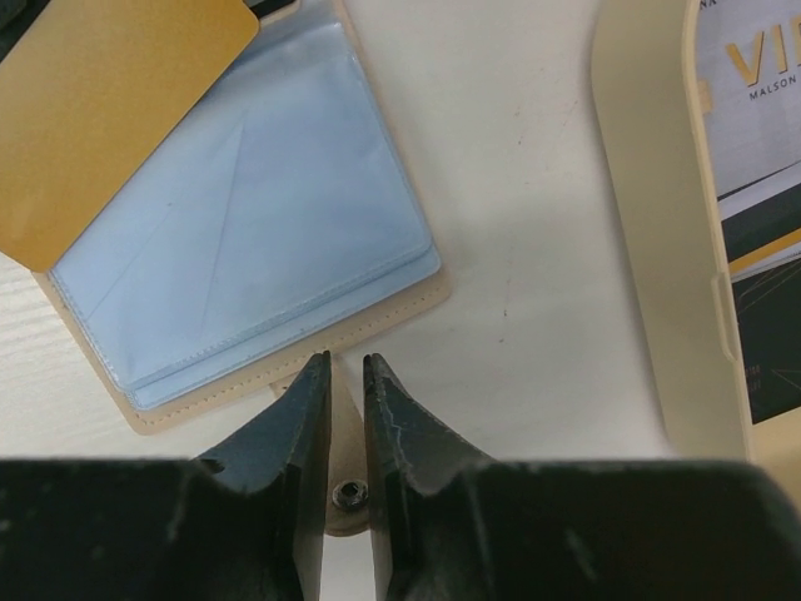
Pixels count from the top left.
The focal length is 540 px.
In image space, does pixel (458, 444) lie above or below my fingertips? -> below
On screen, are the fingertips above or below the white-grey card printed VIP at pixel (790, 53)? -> below
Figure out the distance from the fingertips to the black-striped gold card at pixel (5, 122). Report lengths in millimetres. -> 99 mm
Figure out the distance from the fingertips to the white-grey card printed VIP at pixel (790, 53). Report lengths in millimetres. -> 142 mm
